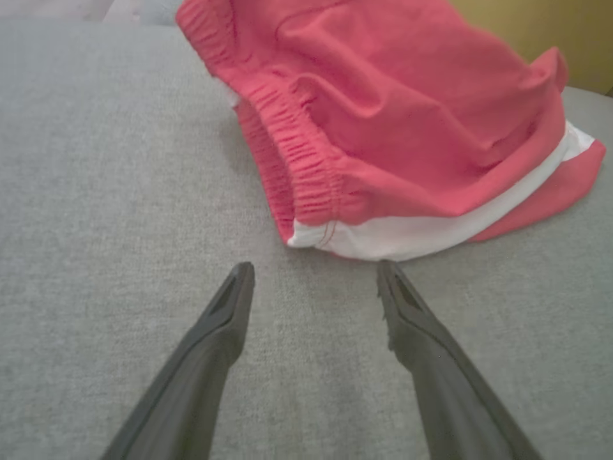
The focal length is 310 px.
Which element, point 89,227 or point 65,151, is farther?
point 65,151

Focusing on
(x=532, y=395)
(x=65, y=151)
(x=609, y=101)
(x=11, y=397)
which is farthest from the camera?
(x=609, y=101)

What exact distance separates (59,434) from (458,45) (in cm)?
22.3

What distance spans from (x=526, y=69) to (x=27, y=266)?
25.1cm

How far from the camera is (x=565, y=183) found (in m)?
0.21

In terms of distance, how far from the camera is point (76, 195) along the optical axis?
0.15m

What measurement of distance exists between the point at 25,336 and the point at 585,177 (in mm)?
339

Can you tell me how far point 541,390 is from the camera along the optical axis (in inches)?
5.32

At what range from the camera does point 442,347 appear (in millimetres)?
70

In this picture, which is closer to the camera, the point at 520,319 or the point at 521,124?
the point at 520,319

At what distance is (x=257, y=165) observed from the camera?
0.17 meters

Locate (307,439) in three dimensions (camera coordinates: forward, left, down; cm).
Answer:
(11.0, 0.0, 7.6)

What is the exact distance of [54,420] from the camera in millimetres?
99

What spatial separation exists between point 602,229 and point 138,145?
1.005 feet

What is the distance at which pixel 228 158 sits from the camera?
18.3 centimetres

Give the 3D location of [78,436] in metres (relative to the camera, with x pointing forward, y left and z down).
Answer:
(0.098, 0.076, 0.068)

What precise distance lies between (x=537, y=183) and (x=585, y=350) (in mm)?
94

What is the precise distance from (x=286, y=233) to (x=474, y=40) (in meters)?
0.13

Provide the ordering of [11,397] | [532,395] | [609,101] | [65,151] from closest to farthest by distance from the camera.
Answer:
[11,397] → [532,395] → [65,151] → [609,101]

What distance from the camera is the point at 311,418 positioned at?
0.11m

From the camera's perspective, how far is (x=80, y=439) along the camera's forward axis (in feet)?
0.32

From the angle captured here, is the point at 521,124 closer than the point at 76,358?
No

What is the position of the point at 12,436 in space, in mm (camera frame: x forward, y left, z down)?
(94, 96, 67)
